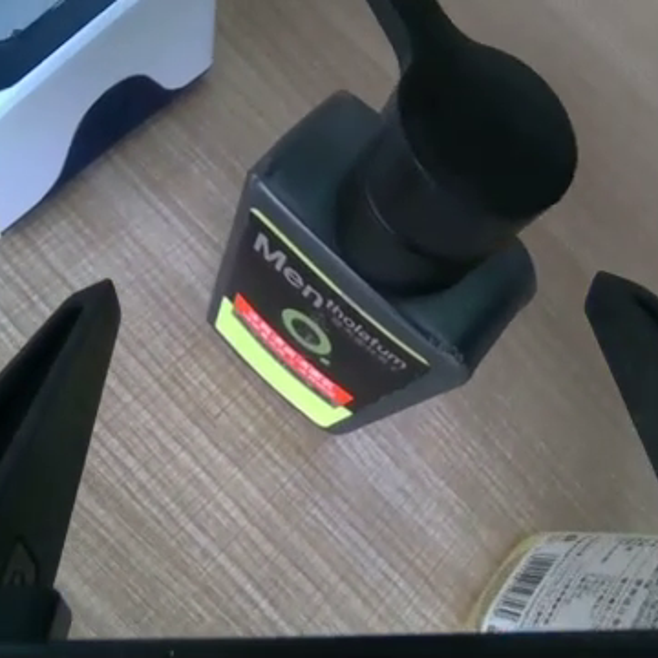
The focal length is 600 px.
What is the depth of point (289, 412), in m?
0.210
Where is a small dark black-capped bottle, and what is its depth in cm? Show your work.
Pixel: (375, 282)
Opposite edges: (277, 143), (516, 311)
Apparent size = √((516 - 277)² + (311 - 143)²) = 292 px
True size ≈ 6.1 cm
Depth = focal length × true size / apparent size = 600 × 6.1 / 292 = 12.5 cm
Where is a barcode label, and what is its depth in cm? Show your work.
Pixel: (514, 600)
Opposite edges: (502, 619), (545, 552)
Apparent size = √((545 - 502)² + (619 - 552)²) = 80 px
True size ≈ 2.6 cm
Depth = focal length × true size / apparent size = 600 × 2.6 / 80 = 19.5 cm
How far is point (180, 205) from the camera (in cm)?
22.0
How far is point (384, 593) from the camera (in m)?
0.201
